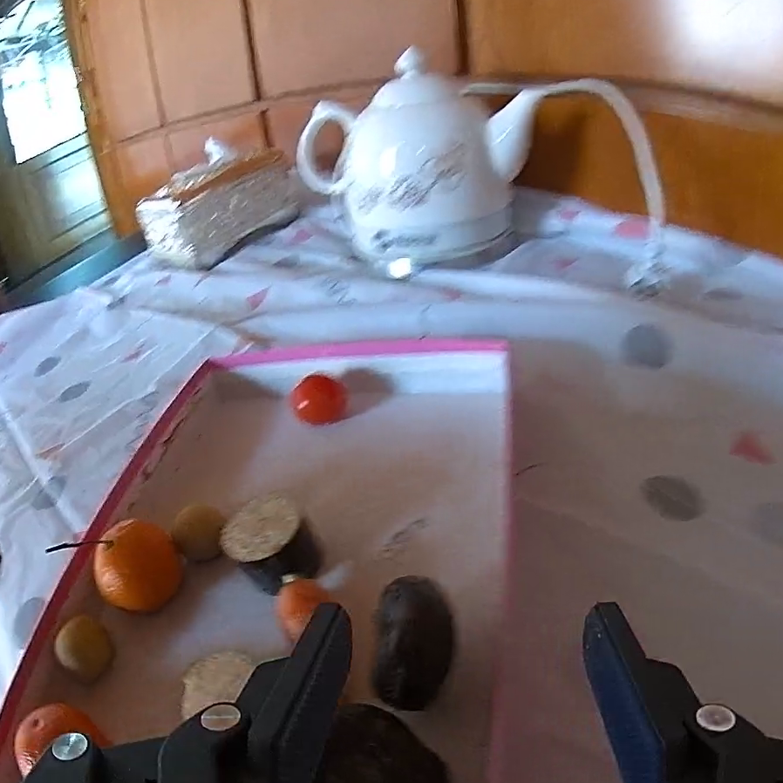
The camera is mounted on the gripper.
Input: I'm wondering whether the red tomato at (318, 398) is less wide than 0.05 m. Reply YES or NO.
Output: YES
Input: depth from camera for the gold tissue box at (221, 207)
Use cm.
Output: Depth: 50.9 cm.
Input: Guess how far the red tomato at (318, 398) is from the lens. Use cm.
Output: It's roughly 27.7 cm from the lens.
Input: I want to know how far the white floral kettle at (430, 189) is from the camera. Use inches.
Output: Its depth is about 15.2 in.
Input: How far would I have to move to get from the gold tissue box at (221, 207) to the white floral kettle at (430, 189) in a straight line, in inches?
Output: Best guess: 11.2 in.
